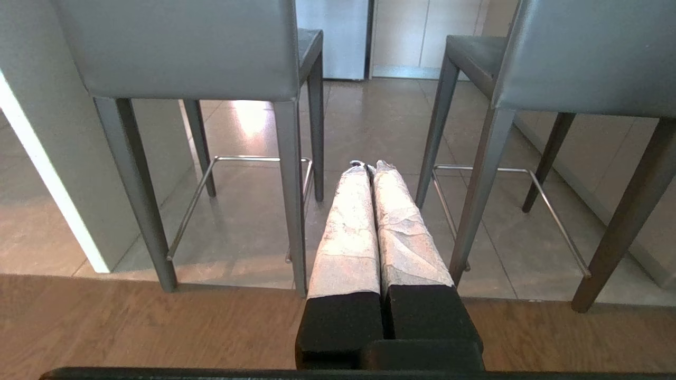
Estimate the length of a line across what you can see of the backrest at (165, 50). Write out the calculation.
Actual span ≈ 37.3 cm
Edges: (71, 50), (297, 50)
Apparent span = 297 - 71 = 226 px
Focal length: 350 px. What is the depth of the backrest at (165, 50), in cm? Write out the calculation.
Depth = focal length · actual span / apparent span = 350 · 37.3 / 226 = 57.8 cm
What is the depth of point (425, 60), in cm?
236.9
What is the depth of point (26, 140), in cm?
72.3
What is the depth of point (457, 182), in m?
1.415
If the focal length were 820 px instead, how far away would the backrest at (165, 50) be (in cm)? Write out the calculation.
Depth = focal length · actual span / apparent span = 820 · 37.3 / 226 = 135.3 cm
